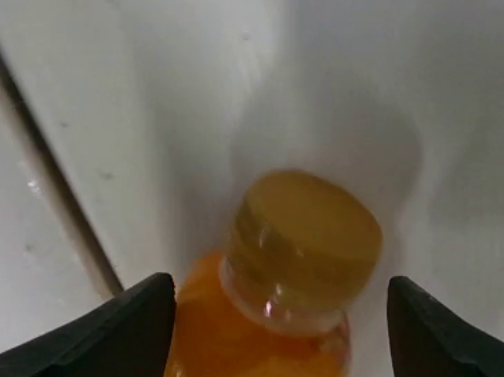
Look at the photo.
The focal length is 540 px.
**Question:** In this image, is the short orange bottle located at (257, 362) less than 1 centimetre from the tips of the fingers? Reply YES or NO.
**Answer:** NO.

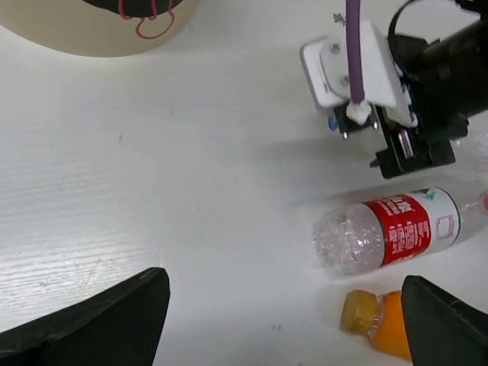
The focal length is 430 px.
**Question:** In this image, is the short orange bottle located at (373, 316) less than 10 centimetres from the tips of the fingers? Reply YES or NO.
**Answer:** NO.

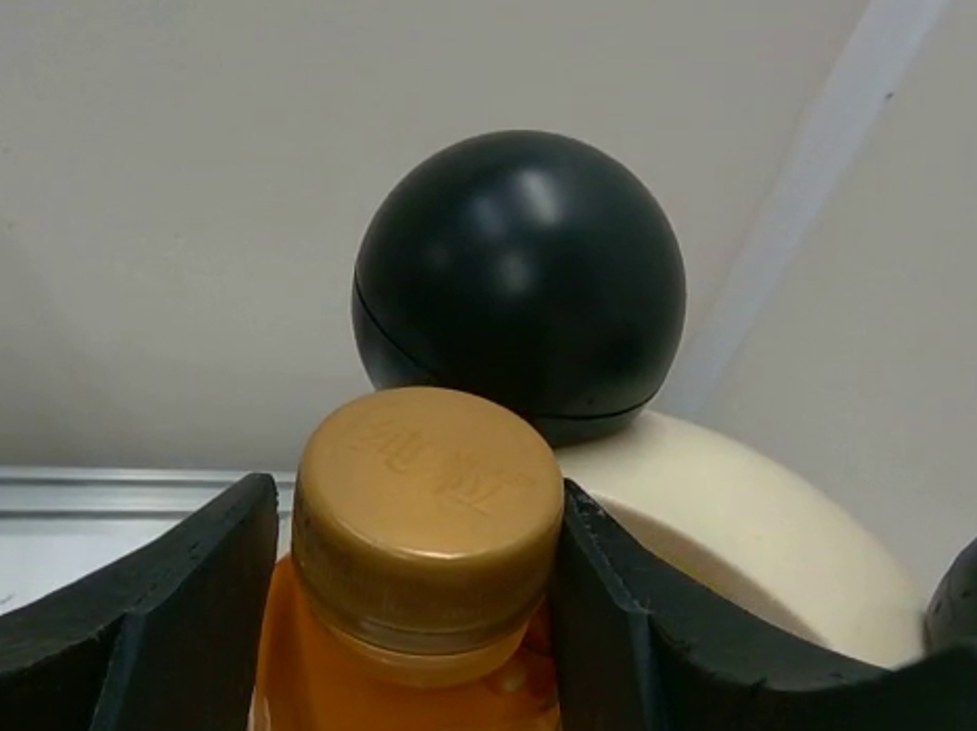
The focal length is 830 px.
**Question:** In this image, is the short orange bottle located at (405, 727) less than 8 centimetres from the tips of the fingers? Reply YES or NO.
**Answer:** YES.

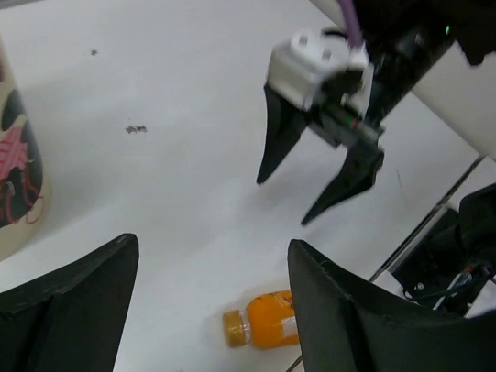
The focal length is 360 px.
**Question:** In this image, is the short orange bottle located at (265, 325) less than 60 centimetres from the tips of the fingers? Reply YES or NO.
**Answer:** YES.

